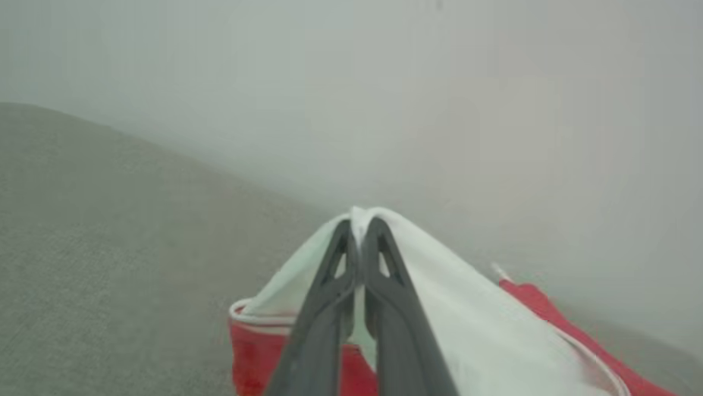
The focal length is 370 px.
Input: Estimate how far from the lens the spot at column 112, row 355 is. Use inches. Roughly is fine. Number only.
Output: 8
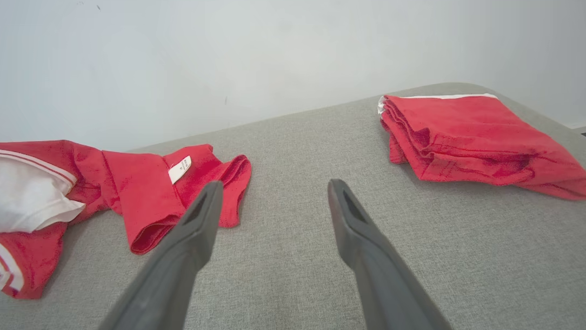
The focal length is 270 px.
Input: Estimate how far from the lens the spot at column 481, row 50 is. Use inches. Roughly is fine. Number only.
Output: 24
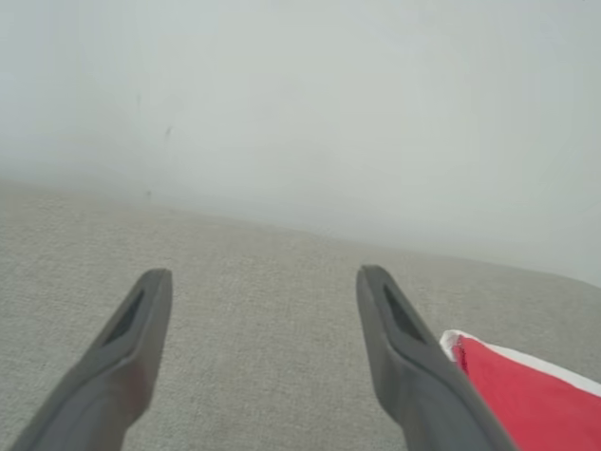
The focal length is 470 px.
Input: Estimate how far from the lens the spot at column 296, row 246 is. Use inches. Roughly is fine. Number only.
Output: 16
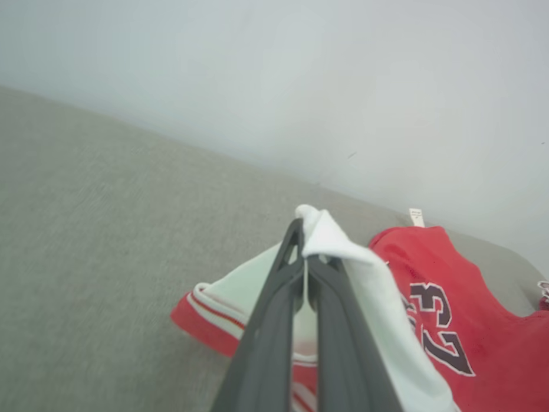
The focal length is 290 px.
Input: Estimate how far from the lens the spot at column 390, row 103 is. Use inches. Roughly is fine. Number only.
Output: 20
